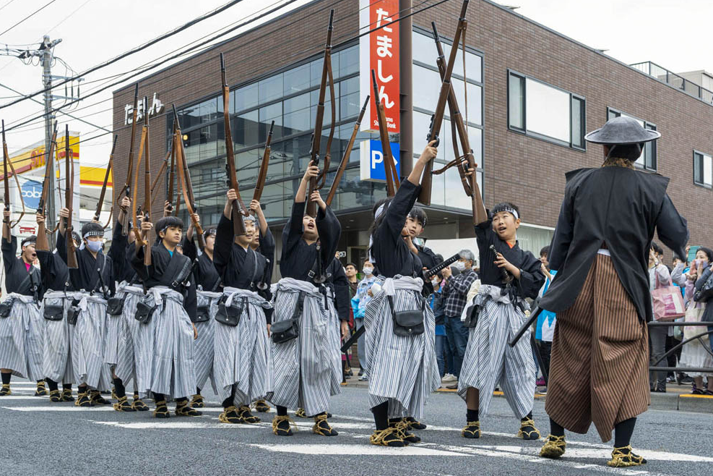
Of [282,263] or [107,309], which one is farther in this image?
[107,309]

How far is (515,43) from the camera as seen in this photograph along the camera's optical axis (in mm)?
20765

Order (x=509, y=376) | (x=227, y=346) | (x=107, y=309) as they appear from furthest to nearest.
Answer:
(x=107, y=309) → (x=227, y=346) → (x=509, y=376)

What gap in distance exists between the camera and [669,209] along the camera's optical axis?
5029 mm

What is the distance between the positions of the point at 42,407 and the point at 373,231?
4739mm

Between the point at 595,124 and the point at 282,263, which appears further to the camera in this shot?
the point at 595,124

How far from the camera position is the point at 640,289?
496 cm

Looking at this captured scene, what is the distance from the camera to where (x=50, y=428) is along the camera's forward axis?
23.1ft

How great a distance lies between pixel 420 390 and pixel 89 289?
536 centimetres

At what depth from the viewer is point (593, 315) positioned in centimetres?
498

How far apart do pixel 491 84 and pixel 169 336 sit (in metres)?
13.4

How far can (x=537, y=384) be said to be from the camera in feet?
39.2

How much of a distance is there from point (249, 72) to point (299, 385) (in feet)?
55.1

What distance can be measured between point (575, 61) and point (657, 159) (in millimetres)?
4860

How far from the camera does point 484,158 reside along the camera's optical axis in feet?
65.0

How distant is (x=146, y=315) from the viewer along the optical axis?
27.8ft

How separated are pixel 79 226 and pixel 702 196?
21421 mm

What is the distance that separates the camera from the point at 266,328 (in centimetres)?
809

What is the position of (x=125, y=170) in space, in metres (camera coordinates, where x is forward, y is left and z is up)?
(26.57, 6.91, 2.02)

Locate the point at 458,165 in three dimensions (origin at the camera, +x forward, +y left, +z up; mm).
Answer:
(6644, -769, 548)

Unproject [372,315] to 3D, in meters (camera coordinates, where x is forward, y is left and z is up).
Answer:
(6.39, -0.12, -0.56)

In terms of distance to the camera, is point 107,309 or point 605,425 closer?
point 605,425

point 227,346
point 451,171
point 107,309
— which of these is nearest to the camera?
point 227,346
